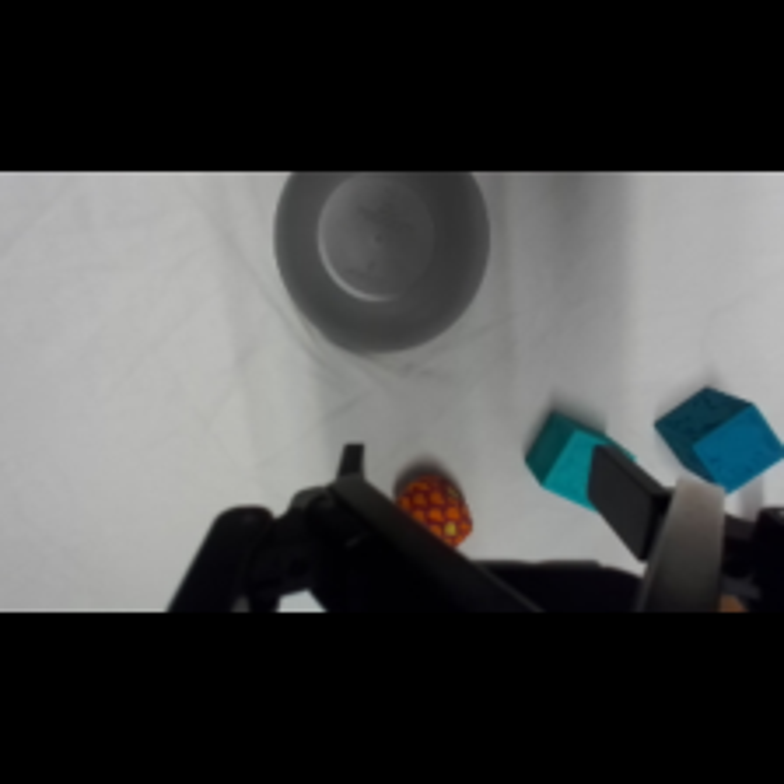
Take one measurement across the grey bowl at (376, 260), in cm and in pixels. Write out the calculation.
Actual span ≈ 15.5 cm
Edge pixels: (278, 262), (484, 262)
Span in the image = 484 - 278 = 206 px
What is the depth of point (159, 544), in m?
0.41
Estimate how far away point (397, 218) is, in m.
0.28
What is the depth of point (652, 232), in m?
0.34
